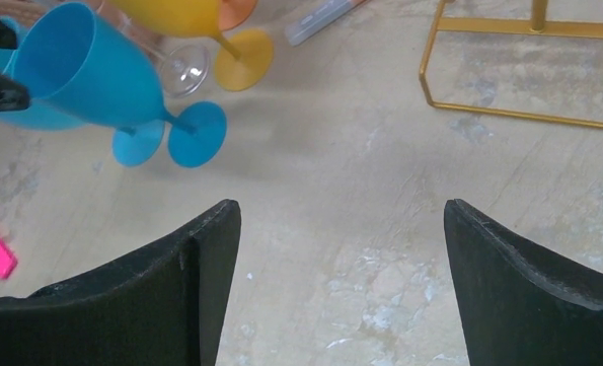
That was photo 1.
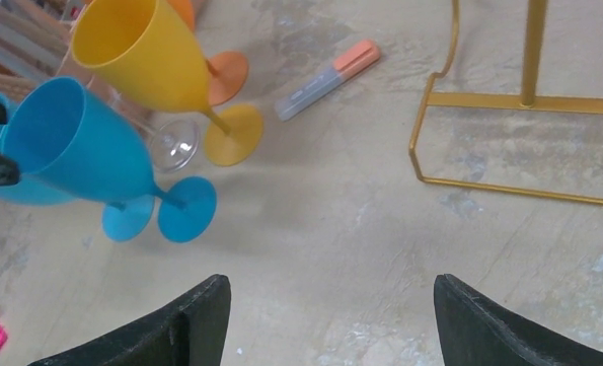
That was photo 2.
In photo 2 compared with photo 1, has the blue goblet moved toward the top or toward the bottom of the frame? toward the bottom
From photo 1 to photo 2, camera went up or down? up
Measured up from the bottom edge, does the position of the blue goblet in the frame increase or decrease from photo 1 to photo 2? decrease
